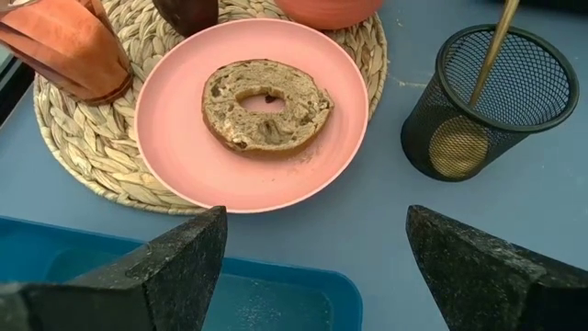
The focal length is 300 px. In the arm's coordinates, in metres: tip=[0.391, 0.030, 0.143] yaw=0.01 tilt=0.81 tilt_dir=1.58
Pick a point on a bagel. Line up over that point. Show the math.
Bagel: pixel (266, 104)
Spot straight below the gripper: (309, 271)
Gap right in the picture ≈ -0.038 m
Gap up in the picture ≈ 0.145 m
Picture right, in the arm's axes = (cos(yaw), sin(yaw)) = (cos(0.01), sin(0.01)) = (1.000, 0.010)
Picture up, in the arm's axes = (-sin(yaw), cos(yaw)) = (-0.010, 1.000)
Move = gap right × picture right + gap up × picture up = -0.038 × (1.000, 0.010) + 0.145 × (-0.010, 1.000) = (-0.039, 0.145) m
Target = tip + move = (0.391, 0.030) + (-0.039, 0.145) = (0.352, 0.175) m
Length of the move = √((-0.039)² + 0.145²) = 0.150 m
Lined up to begin with (within 0.02 m)? 0.150 ≥ 0.02, so no
